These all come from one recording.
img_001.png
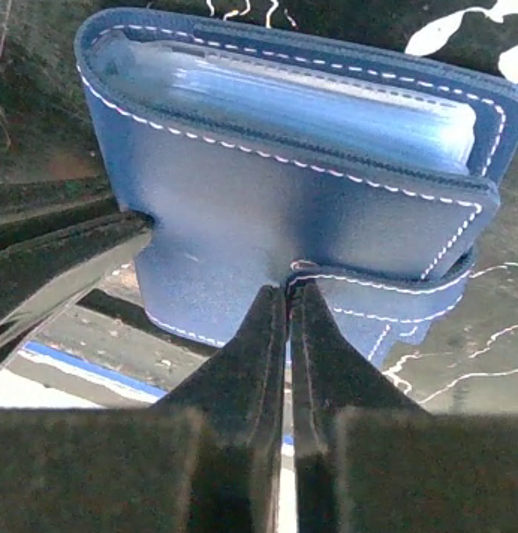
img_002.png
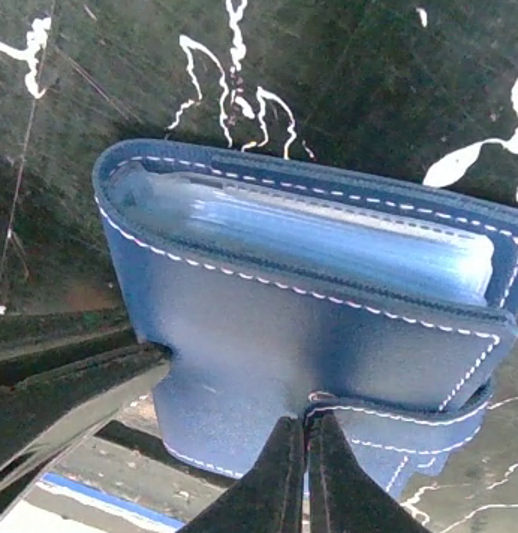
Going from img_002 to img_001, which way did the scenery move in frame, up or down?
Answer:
up
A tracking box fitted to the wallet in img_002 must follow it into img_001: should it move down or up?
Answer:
up
